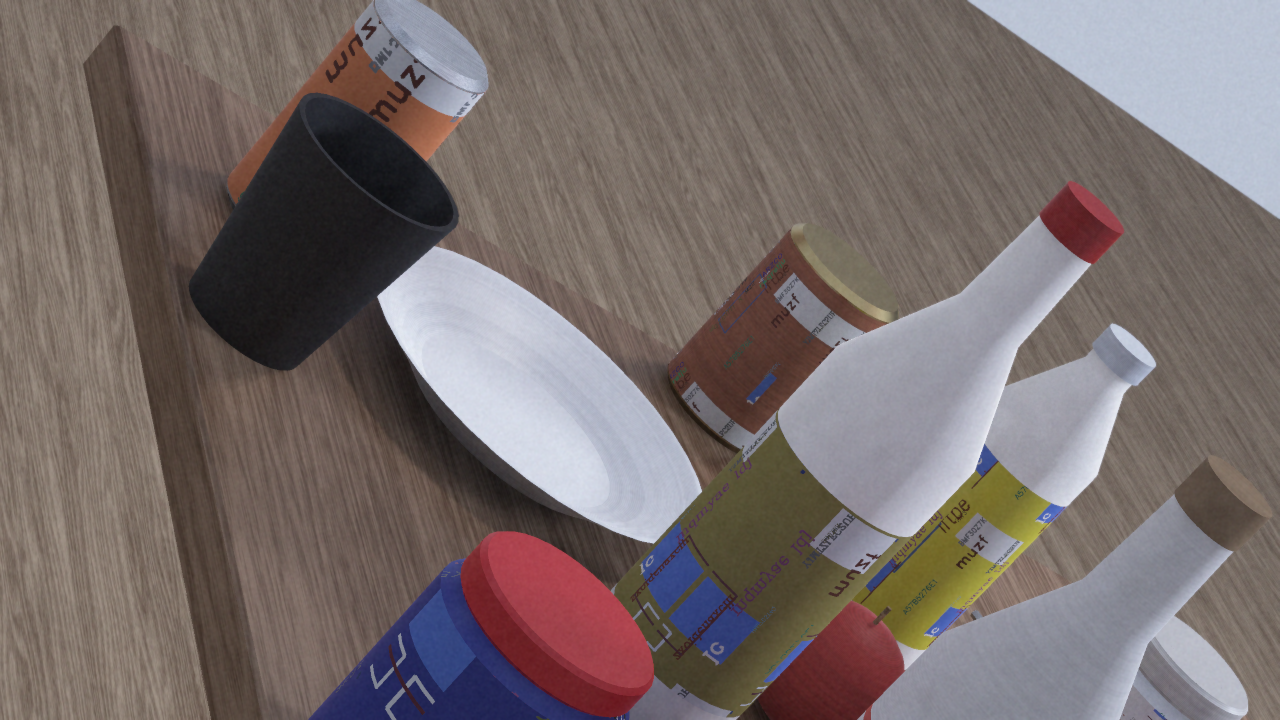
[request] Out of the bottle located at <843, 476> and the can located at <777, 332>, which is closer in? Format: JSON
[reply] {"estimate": "bottle"}
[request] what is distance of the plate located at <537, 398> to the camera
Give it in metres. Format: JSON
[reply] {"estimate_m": 1.64}
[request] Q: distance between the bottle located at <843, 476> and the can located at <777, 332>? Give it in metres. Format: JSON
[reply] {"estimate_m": 0.40}
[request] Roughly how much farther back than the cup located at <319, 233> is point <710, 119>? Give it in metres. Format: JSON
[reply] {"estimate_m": 3.44}
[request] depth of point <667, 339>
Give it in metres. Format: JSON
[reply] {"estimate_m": 4.03}
